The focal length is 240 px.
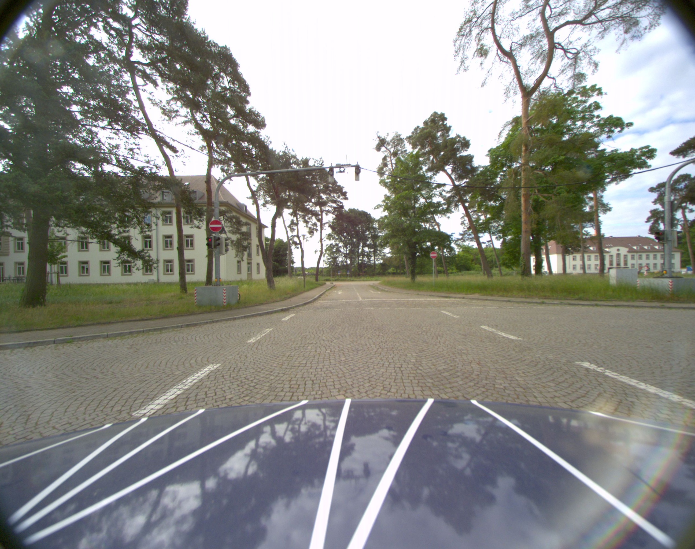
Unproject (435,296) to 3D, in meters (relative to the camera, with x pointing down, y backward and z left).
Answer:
(1.40, -17.73, -6.29)

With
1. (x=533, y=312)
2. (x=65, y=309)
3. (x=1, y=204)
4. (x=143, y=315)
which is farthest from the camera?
(x=65, y=309)

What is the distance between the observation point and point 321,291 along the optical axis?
24093mm

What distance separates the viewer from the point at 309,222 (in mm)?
45227

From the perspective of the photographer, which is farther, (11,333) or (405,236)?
(405,236)

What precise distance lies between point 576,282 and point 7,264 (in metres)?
64.7

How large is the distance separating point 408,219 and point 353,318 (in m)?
18.3

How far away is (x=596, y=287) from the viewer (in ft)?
43.5

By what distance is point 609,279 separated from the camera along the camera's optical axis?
42.9 ft

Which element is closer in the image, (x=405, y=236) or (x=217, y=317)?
(x=217, y=317)

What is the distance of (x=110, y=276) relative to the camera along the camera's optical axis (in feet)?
114

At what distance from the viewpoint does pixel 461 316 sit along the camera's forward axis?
383 inches

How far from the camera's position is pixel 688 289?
36.6 ft

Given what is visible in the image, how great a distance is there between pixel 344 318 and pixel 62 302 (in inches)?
560

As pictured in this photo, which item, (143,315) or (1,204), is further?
(143,315)

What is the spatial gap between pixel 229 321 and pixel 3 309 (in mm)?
9445

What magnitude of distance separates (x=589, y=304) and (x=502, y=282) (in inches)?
185

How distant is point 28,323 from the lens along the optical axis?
796 centimetres

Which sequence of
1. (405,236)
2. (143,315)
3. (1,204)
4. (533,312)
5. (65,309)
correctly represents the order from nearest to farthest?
(1,204) < (143,315) < (533,312) < (65,309) < (405,236)

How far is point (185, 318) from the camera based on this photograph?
377 inches

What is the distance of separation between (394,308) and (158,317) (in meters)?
9.95

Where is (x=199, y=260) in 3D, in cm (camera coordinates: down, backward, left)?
(-234, -3460, 2121)

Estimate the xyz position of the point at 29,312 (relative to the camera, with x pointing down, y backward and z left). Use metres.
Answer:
(1.46, -10.17, 13.31)
